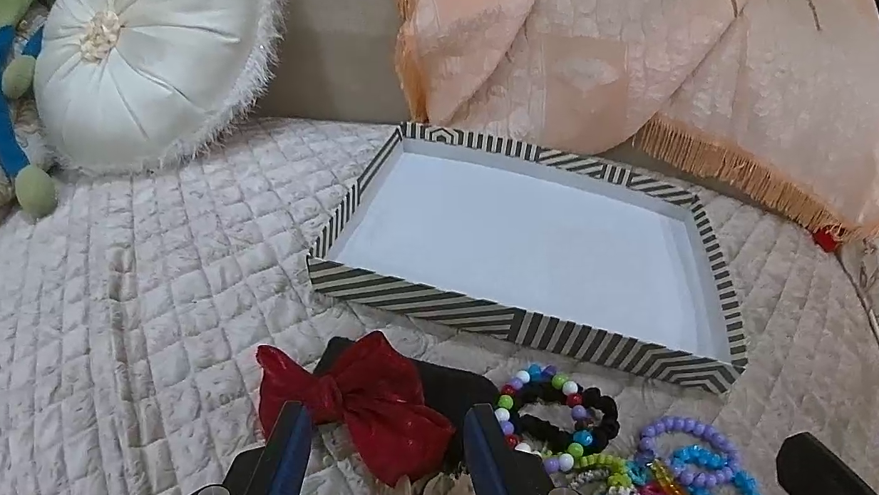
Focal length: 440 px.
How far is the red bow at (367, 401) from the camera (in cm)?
21.8
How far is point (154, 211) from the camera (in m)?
0.409
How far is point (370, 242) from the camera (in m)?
0.361
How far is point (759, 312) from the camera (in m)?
0.307
